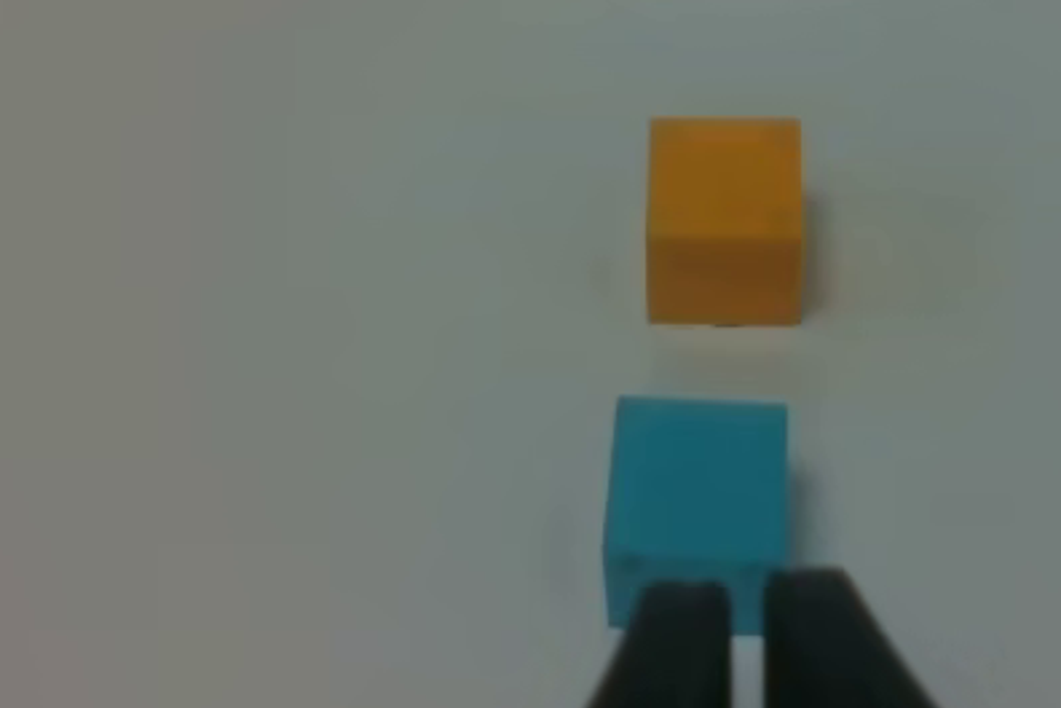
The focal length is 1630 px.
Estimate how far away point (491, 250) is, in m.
0.458
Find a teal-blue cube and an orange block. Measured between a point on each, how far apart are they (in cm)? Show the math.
Teal-blue cube: pixel (700, 486), depth ≈ 37.1 cm
Orange block: pixel (722, 175), depth ≈ 42.6 cm
Offset across the image ≈ 7.4 cm
Depth offset = 42.6 − 37.1 = 5.5 cm
Distance = √(offset across the image² + depth offset²) = √(7.4² + 5.5²) = 9.2 cm
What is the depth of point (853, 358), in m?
0.436
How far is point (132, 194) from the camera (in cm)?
46.9
